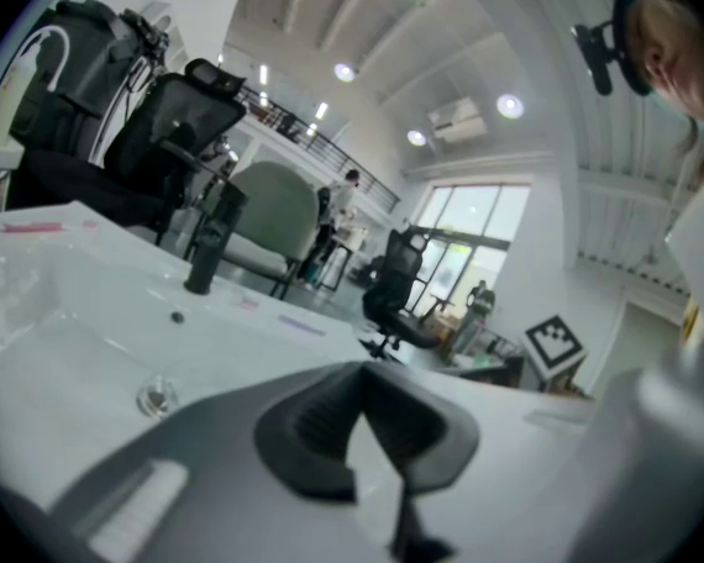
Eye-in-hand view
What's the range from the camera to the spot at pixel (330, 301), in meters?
2.439 meters
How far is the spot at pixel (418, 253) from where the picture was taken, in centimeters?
158.1 centimeters
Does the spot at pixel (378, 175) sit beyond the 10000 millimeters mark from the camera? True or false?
false
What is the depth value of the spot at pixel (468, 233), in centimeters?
412.2 centimeters
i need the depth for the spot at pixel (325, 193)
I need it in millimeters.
2014 millimeters
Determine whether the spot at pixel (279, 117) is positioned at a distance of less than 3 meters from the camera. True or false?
false
